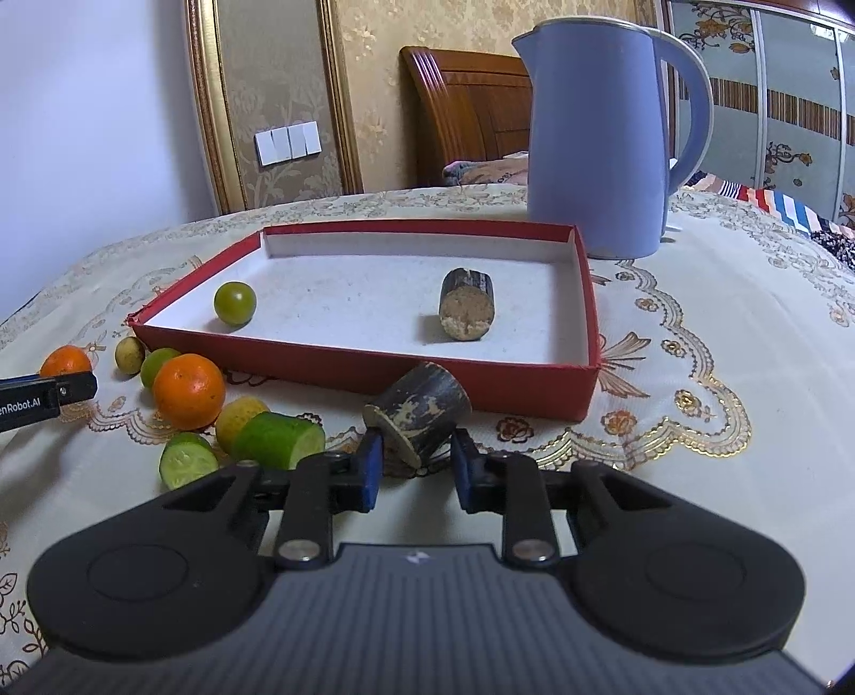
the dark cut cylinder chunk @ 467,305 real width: 3 cm.
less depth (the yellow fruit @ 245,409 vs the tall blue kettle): The yellow fruit.
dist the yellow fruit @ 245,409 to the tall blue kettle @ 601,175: 33 cm.
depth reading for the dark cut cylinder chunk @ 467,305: 23 cm.
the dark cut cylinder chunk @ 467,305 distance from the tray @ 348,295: 12 cm.
